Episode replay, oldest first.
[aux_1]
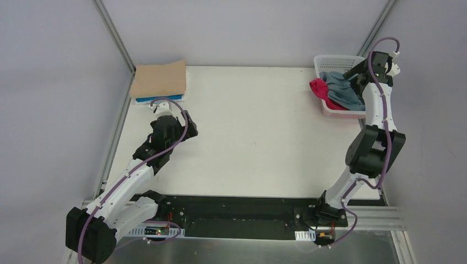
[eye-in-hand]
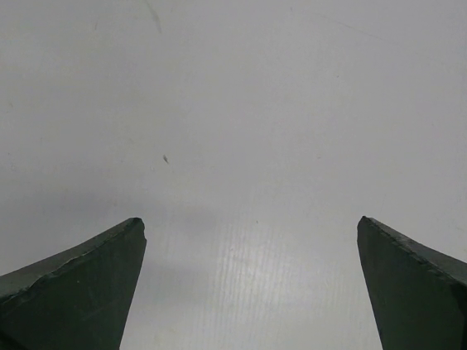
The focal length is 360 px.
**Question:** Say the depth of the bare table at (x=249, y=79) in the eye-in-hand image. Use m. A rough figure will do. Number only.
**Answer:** 0.32

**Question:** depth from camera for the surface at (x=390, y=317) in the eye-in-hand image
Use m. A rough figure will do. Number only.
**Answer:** 0.11

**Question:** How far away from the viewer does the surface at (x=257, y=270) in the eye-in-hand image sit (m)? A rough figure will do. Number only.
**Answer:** 0.29

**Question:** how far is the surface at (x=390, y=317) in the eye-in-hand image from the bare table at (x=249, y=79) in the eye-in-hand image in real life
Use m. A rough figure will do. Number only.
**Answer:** 0.24

